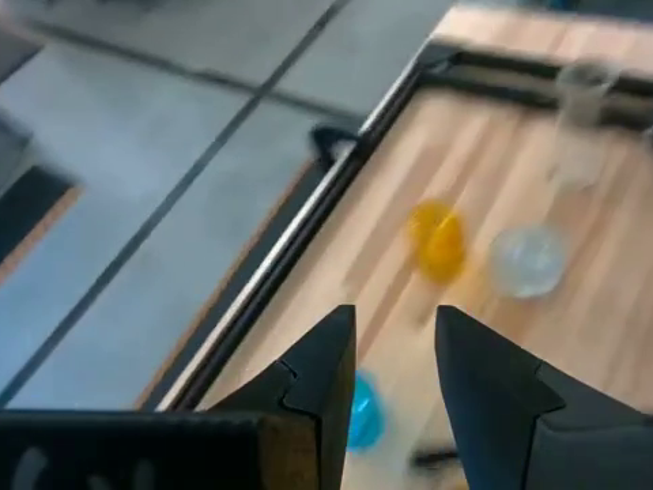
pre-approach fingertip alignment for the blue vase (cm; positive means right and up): [-0.5, -20.4]
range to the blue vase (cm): 36.6
